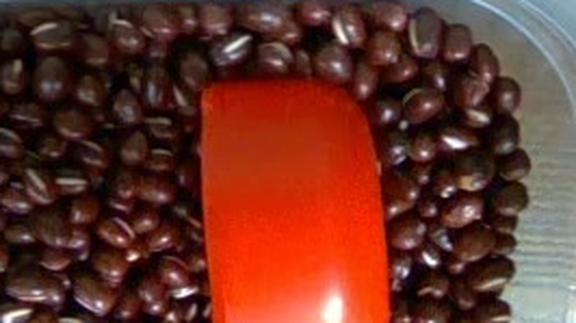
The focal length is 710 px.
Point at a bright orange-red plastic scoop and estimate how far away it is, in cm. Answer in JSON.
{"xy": [293, 194], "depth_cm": 11.5}
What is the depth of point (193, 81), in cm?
11.9
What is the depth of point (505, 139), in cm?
13.1
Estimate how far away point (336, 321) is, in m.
0.12
